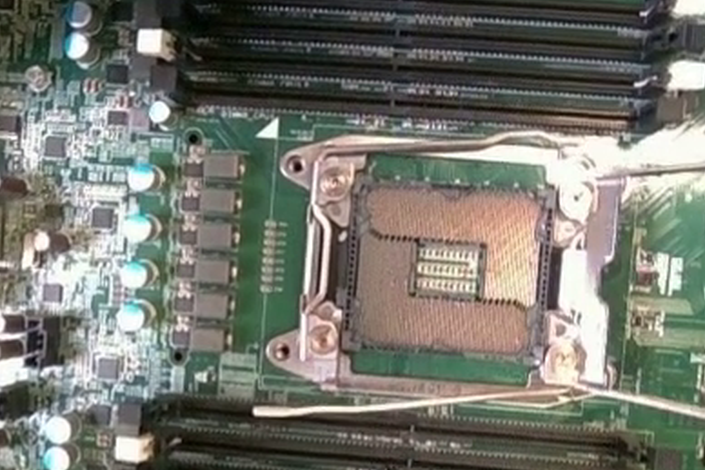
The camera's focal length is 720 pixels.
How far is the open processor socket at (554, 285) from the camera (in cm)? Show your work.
Real size: about 7.0 cm
Opposite edges: (546, 388), (565, 146)
Size in pixels = sqrt((565 - 546)^2 + (388 - 146)^2) = 243 px
Distance = focal length * real size / size in pixels = 720 * 7.0 / 243 = 20.7 cm
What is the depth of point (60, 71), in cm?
21.9
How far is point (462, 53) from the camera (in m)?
0.209
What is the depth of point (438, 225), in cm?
21.0
